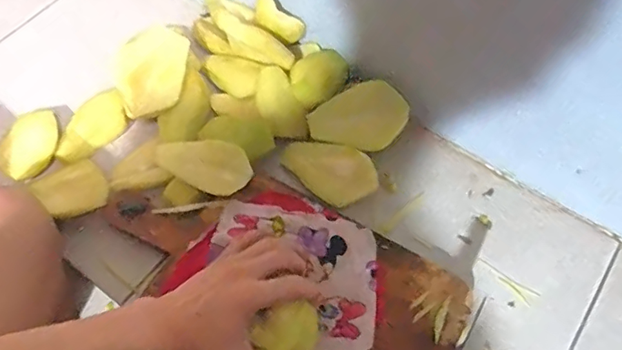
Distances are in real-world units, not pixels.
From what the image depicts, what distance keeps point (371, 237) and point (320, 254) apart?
0.057m

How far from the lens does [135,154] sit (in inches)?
23.58

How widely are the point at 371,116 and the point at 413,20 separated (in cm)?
12.8

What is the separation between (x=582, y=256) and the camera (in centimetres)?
56.3

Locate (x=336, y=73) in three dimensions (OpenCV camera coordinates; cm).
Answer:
(3.1, -12.2, 60.9)

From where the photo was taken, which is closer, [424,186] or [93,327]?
[93,327]

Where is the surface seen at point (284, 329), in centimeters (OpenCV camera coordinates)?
(-2.3, 13.7, 45.1)

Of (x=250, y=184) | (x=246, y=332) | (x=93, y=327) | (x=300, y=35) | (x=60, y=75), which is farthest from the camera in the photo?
(x=60, y=75)

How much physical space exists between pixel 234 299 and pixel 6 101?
544mm

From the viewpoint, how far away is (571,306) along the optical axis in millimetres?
538

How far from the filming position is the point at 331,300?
1.646 feet

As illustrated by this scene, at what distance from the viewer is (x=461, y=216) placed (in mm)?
586

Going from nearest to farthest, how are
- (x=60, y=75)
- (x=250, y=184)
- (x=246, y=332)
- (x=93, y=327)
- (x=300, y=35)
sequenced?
1. (x=93, y=327)
2. (x=246, y=332)
3. (x=250, y=184)
4. (x=300, y=35)
5. (x=60, y=75)

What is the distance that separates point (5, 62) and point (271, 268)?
0.540 m

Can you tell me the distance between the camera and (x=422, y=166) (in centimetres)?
60.8

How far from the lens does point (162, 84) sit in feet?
1.897

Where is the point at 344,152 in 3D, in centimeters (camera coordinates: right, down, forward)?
(3.8, -2.6, 58.6)

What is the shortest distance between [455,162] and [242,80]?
0.935ft

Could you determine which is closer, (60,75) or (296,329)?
(296,329)

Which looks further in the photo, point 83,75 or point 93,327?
point 83,75

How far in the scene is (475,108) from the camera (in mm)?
604

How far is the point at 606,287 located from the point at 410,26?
0.367 meters

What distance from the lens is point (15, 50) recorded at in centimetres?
72.4
